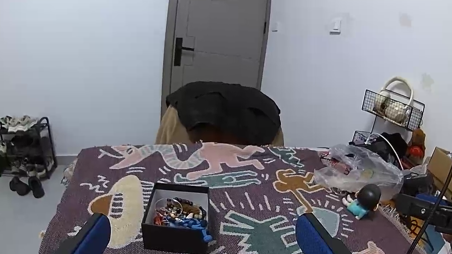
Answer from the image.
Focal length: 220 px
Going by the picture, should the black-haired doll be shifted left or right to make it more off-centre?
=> Right
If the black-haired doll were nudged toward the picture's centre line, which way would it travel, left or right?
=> Left
